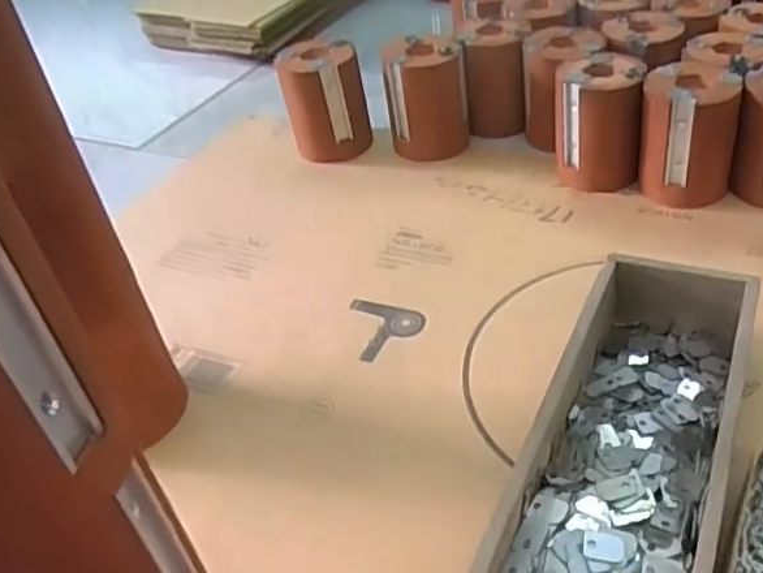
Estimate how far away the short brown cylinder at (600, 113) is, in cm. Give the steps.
Opposite edges: (603, 51), (593, 191)
Real size: about 12.8 cm
Apparent size = sqrt((603 - 593)^2 + (191 - 51)^2) = 140 px
Focal length: about 730 px
Distance = focal length * real size / apparent size = 730 * 12.8 / 140 = 66.7 cm
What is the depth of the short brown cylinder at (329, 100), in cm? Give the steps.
Opposite edges: (310, 39), (337, 161)
Real size: about 12.7 cm
Apparent size = sqrt((337 - 310)^2 + (161 - 39)^2) = 125 px
Distance = focal length * real size / apparent size = 730 * 12.7 / 125 = 74.2 cm
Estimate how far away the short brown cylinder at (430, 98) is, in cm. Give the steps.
Opposite edges: (420, 36), (431, 161)
Real size: about 12.6 cm
Apparent size = sqrt((431 - 420)^2 + (161 - 36)^2) = 125 px
Distance = focal length * real size / apparent size = 730 * 12.6 / 125 = 73.6 cm
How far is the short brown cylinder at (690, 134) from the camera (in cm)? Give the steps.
Opposite edges: (690, 61), (690, 208)
Real size: about 12.7 cm
Apparent size = 208 - 61 = 147 px
Distance = focal length * real size / apparent size = 730 * 12.7 / 147 = 63.1 cm
